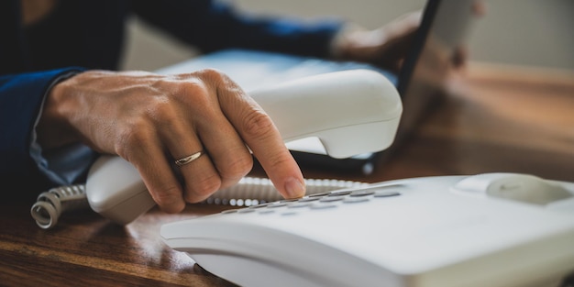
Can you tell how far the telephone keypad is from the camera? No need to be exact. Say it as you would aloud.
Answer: Twenty inches
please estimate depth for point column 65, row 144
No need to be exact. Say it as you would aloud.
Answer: Twenty-five inches
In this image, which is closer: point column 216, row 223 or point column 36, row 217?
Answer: Point column 216, row 223
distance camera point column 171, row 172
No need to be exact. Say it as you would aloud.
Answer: Twenty-two inches
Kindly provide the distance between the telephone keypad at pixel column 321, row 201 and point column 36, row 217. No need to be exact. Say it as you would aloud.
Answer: Seven inches
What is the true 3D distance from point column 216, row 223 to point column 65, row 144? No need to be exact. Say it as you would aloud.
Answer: Seven inches
